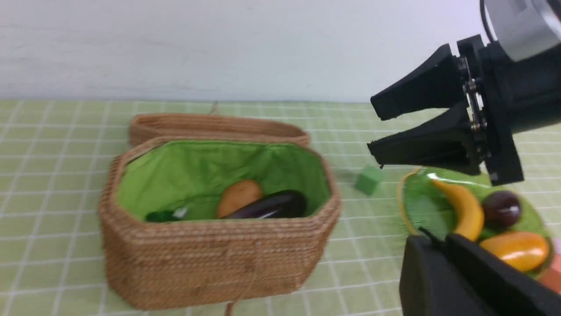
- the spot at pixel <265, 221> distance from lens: 42.3 cm.
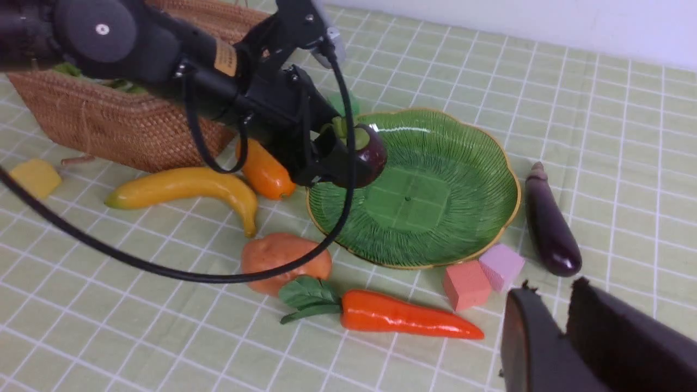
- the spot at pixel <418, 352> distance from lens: 49.0 cm.
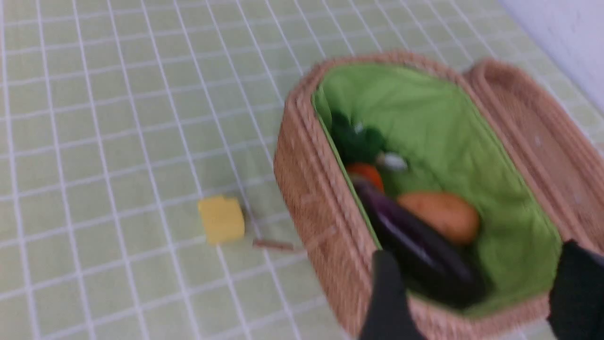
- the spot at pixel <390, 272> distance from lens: 9.8 cm.
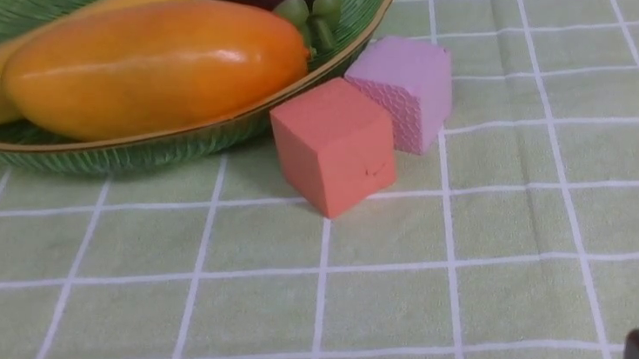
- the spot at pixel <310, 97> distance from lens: 31.7 cm.
